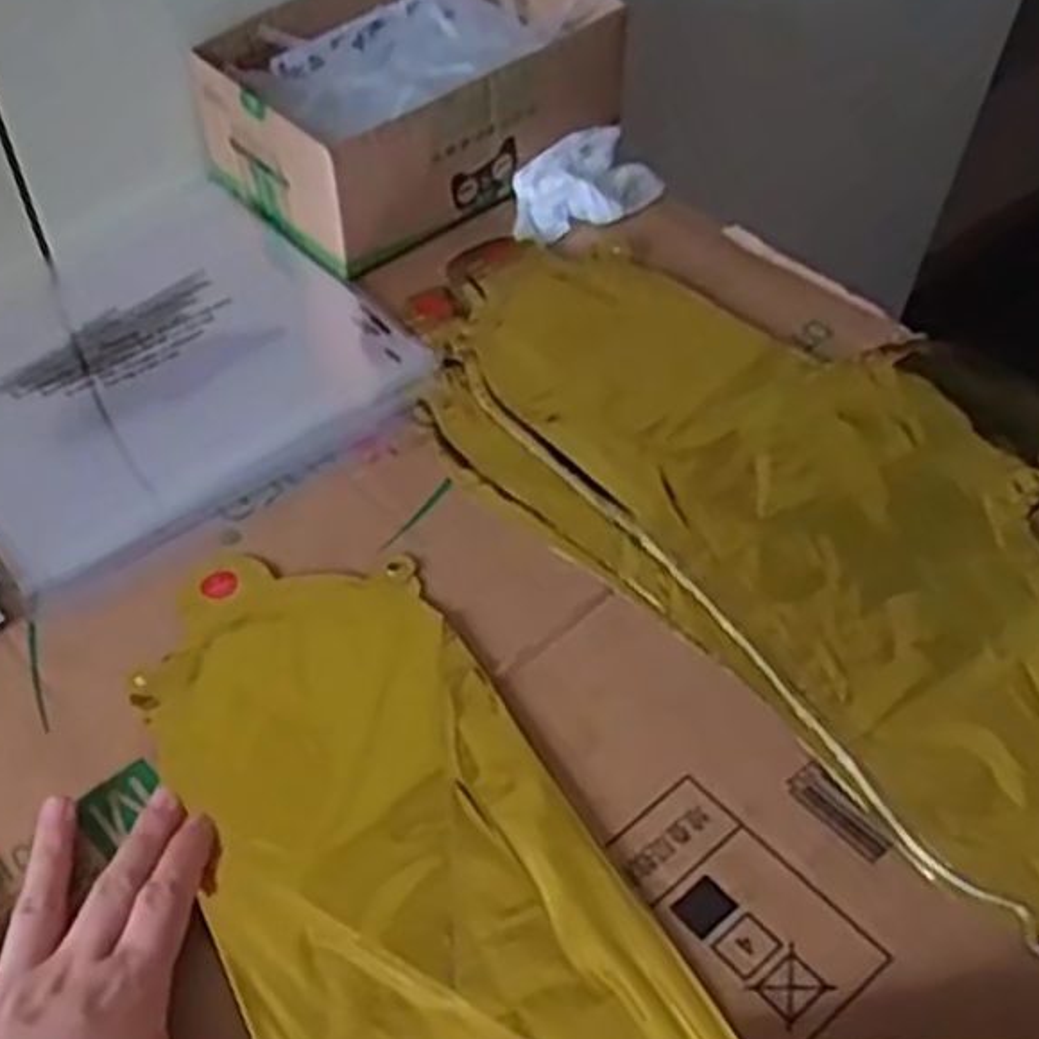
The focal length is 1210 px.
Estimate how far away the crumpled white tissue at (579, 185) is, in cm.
60.7
